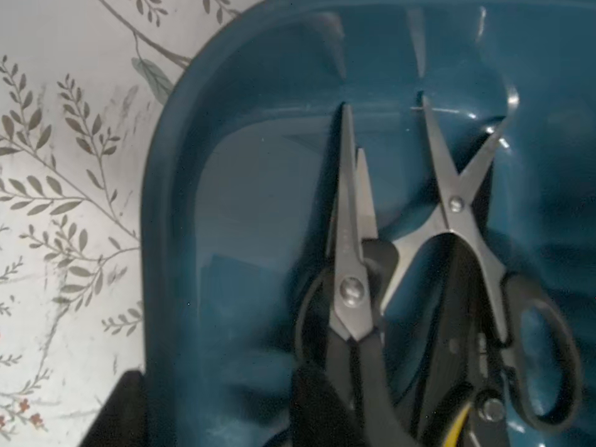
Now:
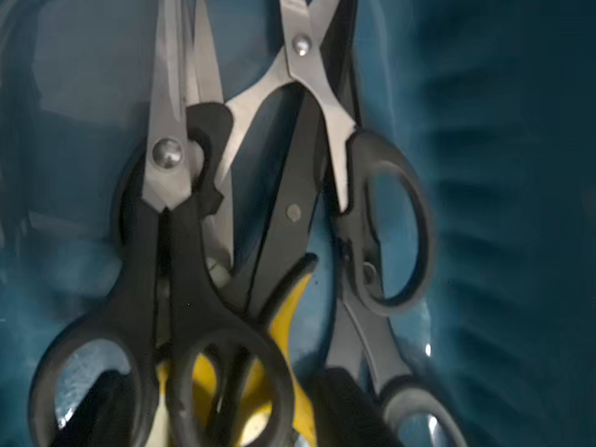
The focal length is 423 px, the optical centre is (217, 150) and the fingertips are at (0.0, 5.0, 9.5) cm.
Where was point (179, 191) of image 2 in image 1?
[363, 324]
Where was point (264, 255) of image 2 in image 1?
[428, 382]
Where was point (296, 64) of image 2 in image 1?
[452, 219]
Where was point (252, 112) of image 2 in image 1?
[413, 252]
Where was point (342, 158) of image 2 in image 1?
[498, 298]
